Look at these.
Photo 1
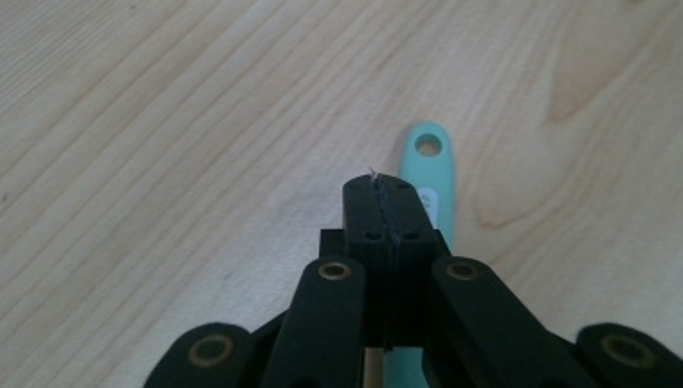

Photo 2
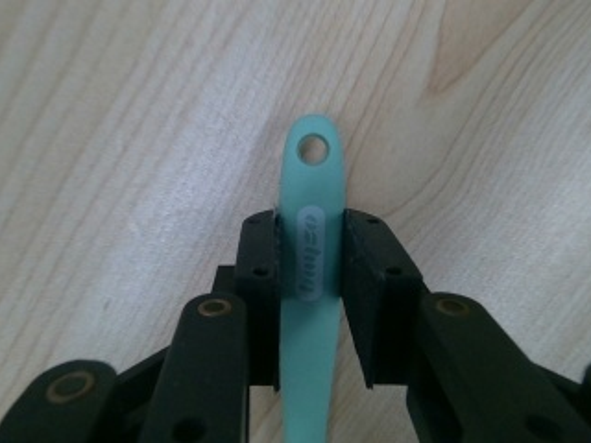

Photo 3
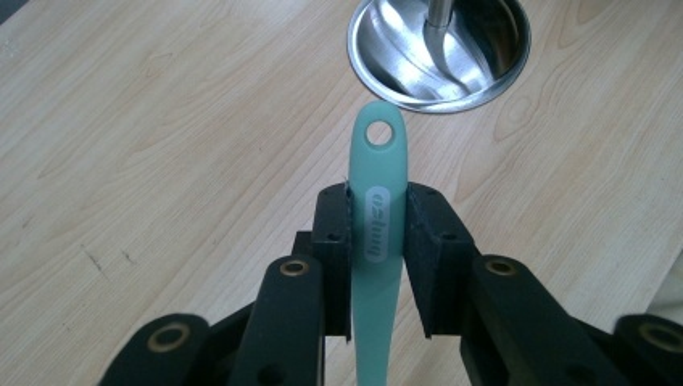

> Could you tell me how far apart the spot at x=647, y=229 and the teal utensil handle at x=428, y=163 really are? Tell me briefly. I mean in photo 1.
Roughly 6.6 centimeters in a straight line.
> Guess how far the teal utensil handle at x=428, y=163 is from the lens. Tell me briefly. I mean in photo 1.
Close to 12.0 centimeters.
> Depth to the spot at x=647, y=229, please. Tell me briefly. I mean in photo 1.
About 11.5 centimeters from the camera.
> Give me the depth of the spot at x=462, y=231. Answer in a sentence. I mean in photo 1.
It's roughly 11.8 centimeters from the lens.
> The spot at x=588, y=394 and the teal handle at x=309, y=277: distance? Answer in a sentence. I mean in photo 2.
I get 5.3 centimeters.
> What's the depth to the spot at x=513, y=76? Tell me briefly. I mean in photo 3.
26.9 centimeters from the camera.
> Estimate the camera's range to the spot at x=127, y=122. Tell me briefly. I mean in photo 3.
Approximately 30.4 centimeters.
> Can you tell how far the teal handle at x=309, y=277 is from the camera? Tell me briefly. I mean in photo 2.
9.4 centimeters.
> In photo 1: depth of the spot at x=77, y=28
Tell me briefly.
Around 14.4 centimeters.
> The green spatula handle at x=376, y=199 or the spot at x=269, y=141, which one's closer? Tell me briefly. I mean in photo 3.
The green spatula handle at x=376, y=199, I think.
